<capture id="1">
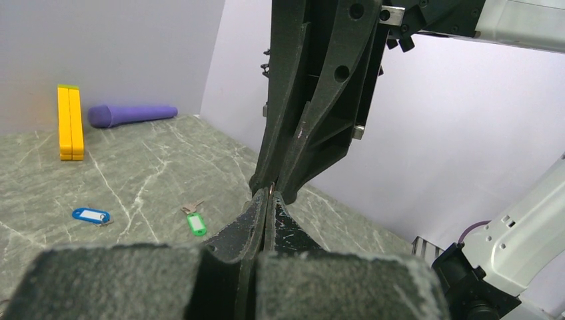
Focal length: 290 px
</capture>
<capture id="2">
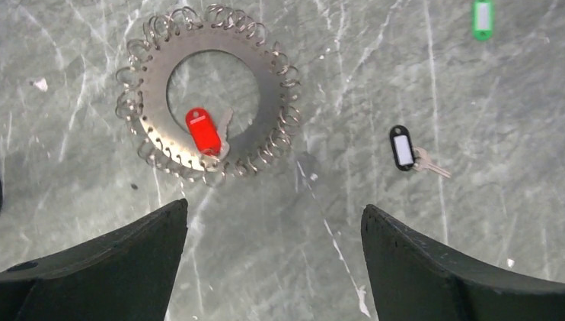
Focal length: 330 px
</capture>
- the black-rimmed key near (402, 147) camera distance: 342 mm
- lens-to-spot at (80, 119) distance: 295 mm
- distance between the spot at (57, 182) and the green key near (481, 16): 467 mm
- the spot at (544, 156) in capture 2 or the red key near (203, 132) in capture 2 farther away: The spot at (544, 156) in capture 2
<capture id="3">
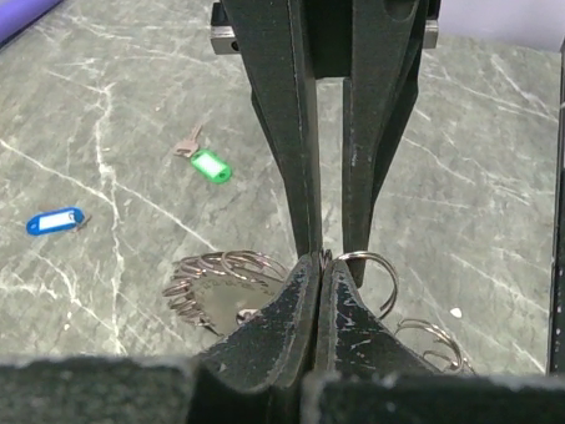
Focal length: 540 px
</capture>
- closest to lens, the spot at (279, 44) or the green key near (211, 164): The spot at (279, 44)
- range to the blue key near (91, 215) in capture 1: 409 mm
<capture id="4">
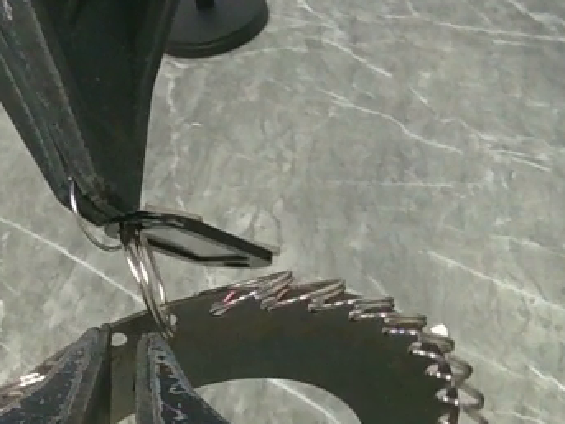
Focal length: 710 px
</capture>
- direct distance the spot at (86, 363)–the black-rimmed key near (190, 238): 43 mm
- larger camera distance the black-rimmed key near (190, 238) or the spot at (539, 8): The spot at (539, 8)
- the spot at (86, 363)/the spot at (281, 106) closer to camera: The spot at (86, 363)
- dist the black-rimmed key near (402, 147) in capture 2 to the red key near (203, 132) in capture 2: 202 mm
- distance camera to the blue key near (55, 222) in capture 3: 510 mm
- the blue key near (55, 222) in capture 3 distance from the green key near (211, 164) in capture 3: 149 mm
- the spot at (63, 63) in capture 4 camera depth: 123 mm
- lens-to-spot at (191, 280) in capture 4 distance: 464 mm
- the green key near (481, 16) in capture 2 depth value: 370 mm
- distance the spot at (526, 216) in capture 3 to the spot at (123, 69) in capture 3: 495 mm
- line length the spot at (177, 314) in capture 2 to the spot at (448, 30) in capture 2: 407 mm
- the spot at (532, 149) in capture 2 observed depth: 372 mm
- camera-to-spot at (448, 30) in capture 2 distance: 366 mm
